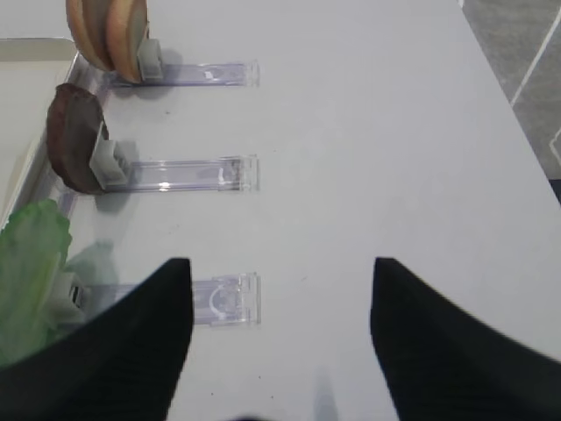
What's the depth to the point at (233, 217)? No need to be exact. Around 35 centimetres
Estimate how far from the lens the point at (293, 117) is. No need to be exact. Around 43 centimetres
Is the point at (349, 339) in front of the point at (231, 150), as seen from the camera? Yes
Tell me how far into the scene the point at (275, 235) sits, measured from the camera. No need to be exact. Around 34 centimetres
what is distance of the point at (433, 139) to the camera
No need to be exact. Around 42 centimetres
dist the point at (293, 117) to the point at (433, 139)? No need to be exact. Around 14 centimetres
